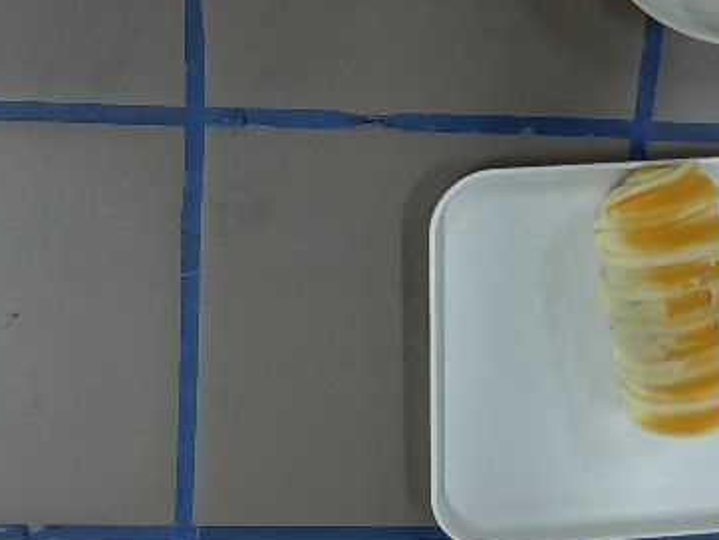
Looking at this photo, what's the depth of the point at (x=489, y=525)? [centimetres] 55.5 centimetres
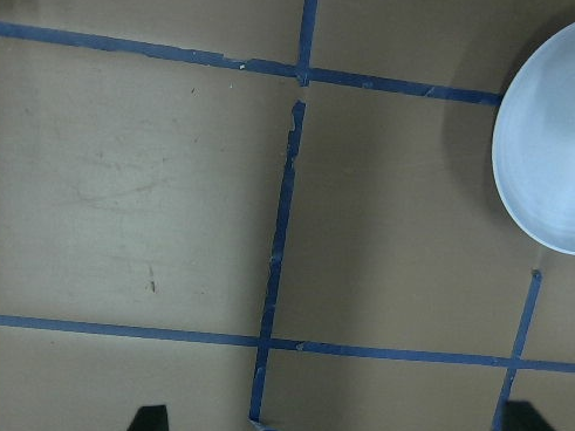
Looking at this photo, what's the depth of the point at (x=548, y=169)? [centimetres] 46.4 centimetres
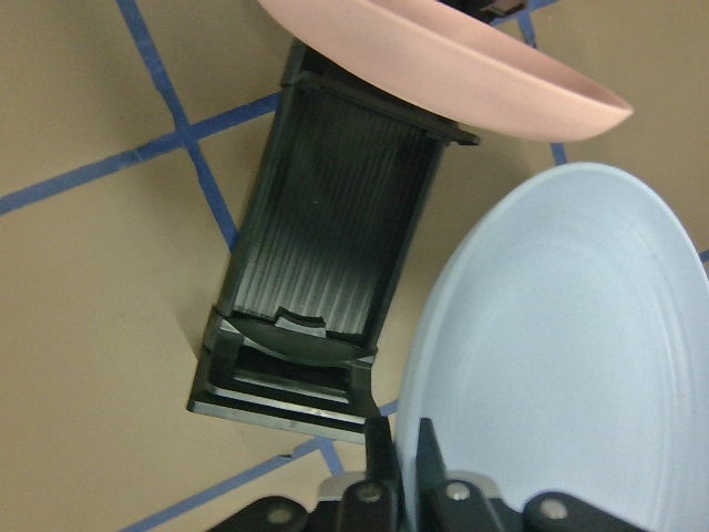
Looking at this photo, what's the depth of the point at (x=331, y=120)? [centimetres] 32.3 centimetres
